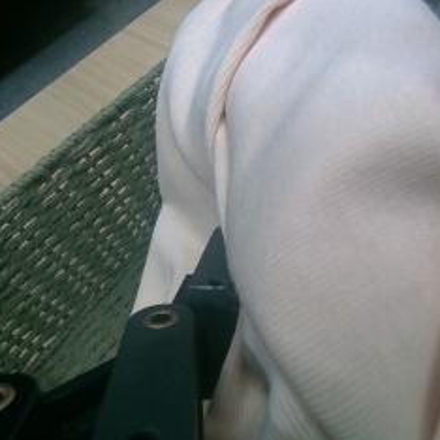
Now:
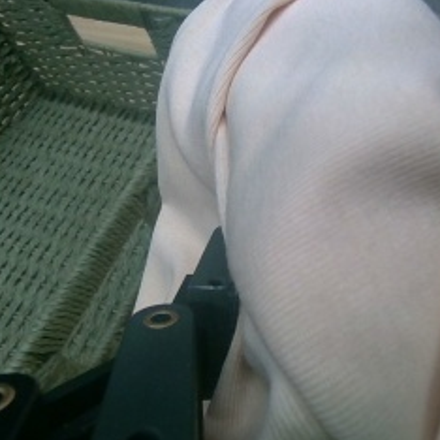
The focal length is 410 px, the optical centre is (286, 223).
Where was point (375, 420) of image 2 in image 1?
moved
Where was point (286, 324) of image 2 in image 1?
moved
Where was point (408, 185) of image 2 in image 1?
moved
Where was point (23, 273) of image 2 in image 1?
hidden
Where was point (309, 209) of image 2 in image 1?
moved
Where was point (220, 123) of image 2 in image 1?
moved
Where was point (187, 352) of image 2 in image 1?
on the gripper
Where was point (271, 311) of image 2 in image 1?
moved
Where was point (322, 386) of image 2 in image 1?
moved
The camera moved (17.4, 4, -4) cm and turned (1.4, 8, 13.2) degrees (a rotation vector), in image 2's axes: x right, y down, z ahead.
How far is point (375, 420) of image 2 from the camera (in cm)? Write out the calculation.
In image 1: it moved, so can't triangulate
Estimated depth ~ 5.8 cm
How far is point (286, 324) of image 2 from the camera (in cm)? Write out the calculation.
In image 1: it moved, so can't triangulate
Estimated depth ~ 5.9 cm
